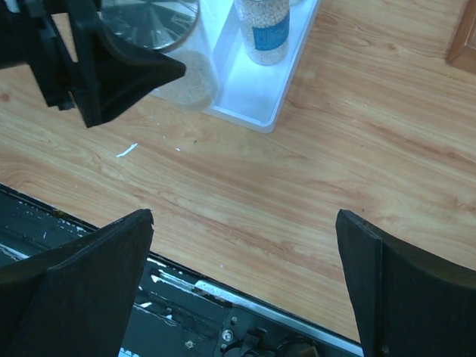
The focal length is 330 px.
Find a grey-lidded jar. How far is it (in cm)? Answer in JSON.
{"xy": [262, 8], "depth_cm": 31.7}
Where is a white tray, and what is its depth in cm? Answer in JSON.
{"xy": [255, 85], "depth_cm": 43.4}
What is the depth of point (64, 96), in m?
0.202
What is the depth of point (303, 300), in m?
0.400
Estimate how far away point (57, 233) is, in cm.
43.9
